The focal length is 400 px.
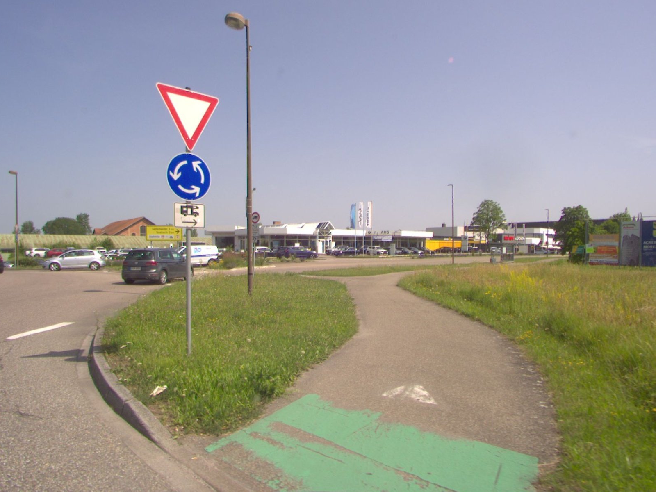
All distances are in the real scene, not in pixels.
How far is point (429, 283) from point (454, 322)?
689cm

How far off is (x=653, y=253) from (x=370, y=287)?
29.5m

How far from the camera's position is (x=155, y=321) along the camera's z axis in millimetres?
7458

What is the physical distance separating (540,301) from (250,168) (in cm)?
854

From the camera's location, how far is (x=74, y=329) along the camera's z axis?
291 inches

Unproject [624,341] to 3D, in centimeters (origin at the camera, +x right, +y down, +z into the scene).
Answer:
(409, 128, 567)

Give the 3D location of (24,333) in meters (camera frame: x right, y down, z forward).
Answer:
(-5.37, 1.48, 6.95)

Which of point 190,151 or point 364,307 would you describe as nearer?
point 190,151

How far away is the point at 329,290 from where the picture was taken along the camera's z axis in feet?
47.2

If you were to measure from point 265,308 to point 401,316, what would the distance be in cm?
323

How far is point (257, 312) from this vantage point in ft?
29.2

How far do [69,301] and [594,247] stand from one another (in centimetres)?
4053

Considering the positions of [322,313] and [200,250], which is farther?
[200,250]

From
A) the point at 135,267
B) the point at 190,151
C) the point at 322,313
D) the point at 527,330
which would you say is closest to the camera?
the point at 190,151

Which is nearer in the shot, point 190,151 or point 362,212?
point 190,151

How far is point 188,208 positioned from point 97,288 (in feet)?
38.4

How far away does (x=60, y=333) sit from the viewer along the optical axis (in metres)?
6.95

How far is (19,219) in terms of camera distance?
1355 inches

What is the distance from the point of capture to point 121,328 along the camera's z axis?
6.46 metres

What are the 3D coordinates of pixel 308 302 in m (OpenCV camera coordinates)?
(-0.51, 1.44, 10.69)

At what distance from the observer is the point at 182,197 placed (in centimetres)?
502

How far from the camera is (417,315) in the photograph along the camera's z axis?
977 centimetres

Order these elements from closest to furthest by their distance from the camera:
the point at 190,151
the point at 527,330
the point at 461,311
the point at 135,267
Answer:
the point at 190,151, the point at 527,330, the point at 461,311, the point at 135,267
